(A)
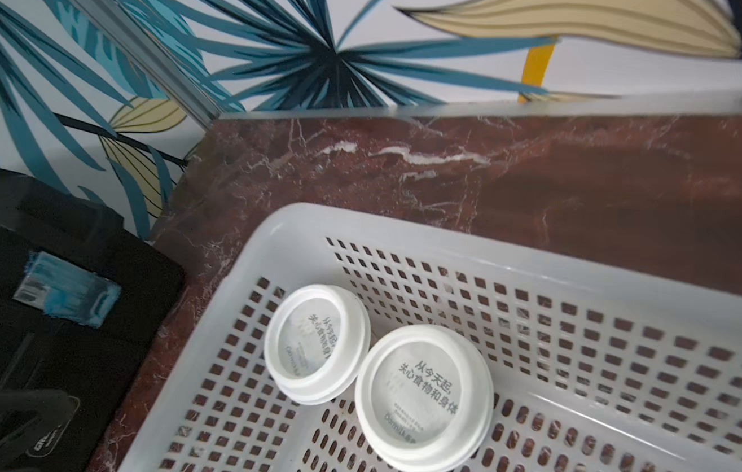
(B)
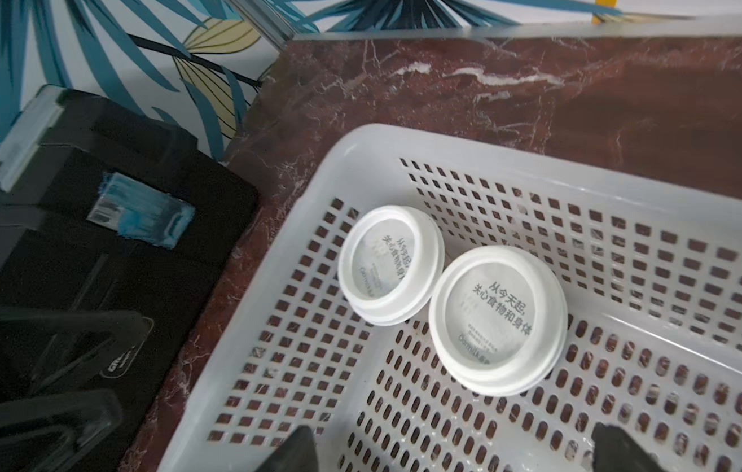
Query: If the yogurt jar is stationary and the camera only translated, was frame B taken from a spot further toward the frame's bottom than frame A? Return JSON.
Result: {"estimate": "yes"}
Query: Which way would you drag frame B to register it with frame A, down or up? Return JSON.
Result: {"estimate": "down"}
